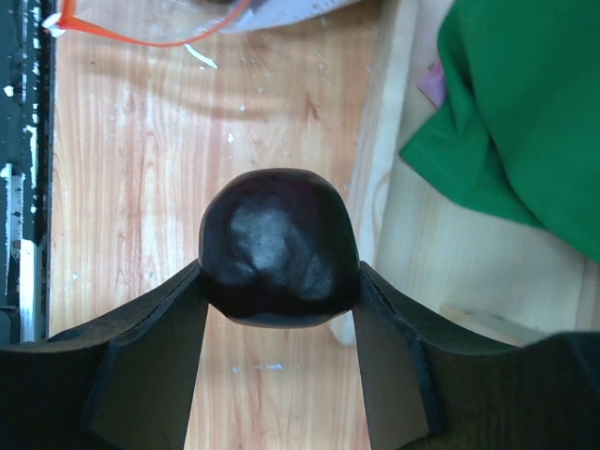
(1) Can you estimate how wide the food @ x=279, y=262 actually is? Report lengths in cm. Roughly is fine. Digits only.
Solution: 5
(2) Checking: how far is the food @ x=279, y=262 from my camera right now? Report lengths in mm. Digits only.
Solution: 114
